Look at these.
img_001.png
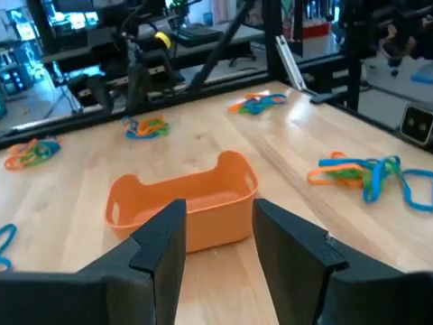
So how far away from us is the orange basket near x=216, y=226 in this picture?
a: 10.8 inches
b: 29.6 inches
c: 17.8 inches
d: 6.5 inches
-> a
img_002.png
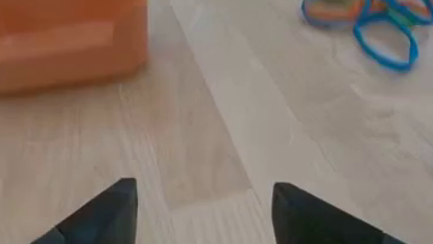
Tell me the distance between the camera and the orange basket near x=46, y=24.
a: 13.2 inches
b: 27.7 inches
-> a
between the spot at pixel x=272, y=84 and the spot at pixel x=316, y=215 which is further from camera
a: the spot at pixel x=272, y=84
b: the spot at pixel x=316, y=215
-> a
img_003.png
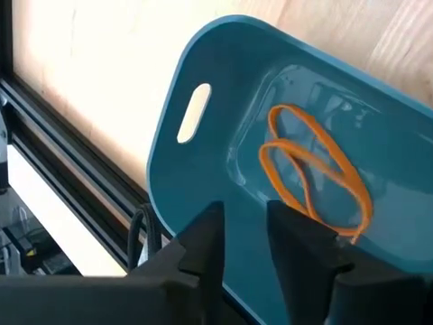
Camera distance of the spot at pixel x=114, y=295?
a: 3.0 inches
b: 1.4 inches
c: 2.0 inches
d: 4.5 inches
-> b
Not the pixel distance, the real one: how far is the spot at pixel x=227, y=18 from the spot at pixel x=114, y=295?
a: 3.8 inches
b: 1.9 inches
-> a
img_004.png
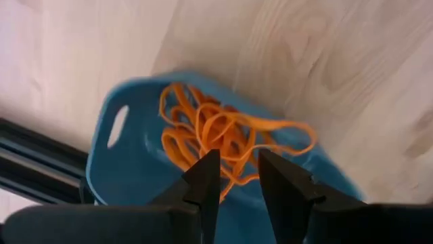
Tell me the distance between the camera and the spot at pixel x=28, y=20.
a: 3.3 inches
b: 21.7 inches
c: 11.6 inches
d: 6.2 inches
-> d
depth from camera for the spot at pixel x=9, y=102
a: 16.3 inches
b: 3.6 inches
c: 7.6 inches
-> c
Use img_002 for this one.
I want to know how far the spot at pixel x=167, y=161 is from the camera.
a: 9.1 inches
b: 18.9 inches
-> a
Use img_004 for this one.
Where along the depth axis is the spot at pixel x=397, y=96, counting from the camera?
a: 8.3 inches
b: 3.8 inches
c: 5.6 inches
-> c
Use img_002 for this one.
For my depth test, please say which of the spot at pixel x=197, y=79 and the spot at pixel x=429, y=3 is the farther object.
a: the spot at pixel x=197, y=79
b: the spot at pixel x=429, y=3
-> b
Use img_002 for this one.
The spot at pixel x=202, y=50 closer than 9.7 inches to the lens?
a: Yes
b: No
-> b
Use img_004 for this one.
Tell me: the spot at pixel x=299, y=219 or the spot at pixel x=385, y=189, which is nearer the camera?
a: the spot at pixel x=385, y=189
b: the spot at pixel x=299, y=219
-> b
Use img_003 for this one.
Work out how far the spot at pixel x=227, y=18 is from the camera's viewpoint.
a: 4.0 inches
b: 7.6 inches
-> a
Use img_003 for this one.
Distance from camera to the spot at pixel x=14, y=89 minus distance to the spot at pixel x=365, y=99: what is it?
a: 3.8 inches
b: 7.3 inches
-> b
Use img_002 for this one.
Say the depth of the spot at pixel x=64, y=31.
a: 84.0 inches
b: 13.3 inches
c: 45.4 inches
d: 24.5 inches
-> b
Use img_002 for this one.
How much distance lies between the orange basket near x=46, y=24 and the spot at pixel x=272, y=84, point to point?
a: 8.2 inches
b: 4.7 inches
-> a
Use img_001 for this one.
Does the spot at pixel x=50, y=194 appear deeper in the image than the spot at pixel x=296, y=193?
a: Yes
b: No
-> a
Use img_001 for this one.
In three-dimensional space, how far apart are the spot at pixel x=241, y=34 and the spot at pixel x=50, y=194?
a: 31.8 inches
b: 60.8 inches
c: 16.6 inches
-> a
